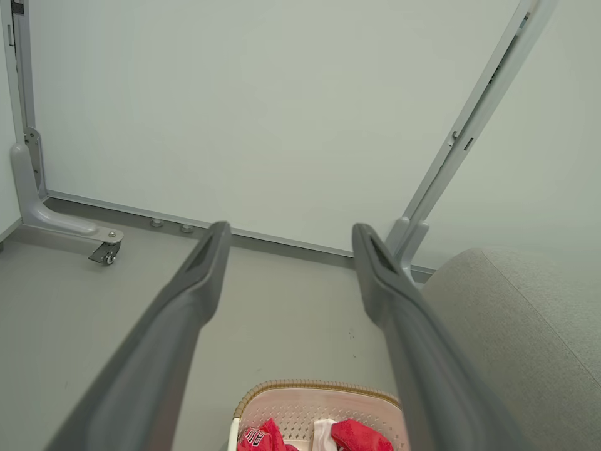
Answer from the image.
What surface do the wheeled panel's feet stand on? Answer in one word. Floor
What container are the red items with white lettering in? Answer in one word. Basket
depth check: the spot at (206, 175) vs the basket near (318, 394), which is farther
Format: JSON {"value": "spot at (206, 175)"}
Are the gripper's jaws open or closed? The gripper's jaws are open.
